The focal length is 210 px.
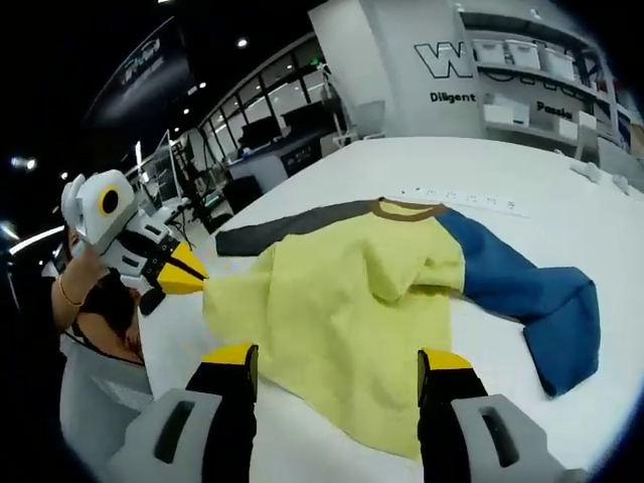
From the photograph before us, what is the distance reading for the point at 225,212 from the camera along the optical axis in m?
3.113

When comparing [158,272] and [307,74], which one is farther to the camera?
[307,74]

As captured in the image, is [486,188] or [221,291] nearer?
[221,291]

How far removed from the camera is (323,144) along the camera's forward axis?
7.312ft

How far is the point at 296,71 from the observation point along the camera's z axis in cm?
265.9

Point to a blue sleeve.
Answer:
(533, 292)

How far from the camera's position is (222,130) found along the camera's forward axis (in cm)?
456.2

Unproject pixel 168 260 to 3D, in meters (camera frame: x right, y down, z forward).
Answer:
(-0.160, 0.008, 0.160)

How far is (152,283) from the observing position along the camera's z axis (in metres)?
0.144

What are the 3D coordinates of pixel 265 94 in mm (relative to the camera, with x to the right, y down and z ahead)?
(-1391, -3204, 3266)

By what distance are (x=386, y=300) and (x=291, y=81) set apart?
4.143 m

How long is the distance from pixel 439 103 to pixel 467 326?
2.554 meters

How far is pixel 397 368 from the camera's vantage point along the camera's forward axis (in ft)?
0.539

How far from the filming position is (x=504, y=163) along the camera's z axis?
426 millimetres

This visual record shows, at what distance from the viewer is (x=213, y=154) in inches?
201.84

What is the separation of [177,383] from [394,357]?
29.3 cm

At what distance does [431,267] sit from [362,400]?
0.157 metres

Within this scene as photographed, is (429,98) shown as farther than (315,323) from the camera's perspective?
Yes
